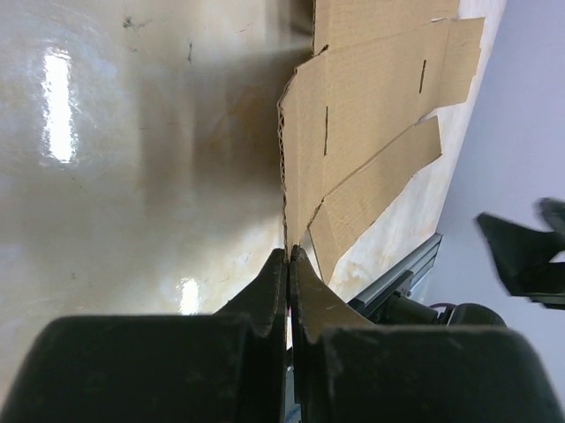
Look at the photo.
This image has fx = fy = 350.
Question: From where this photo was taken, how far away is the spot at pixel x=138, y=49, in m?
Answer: About 0.107 metres from the camera.

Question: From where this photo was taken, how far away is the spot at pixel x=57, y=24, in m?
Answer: About 0.089 metres from the camera.

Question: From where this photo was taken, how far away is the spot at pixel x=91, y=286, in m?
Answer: About 0.120 metres from the camera.

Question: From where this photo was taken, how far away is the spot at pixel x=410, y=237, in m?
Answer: About 0.491 metres from the camera.

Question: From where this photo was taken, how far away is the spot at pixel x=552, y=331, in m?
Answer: About 0.621 metres from the camera.

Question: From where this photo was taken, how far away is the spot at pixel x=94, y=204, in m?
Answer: About 0.112 metres from the camera.

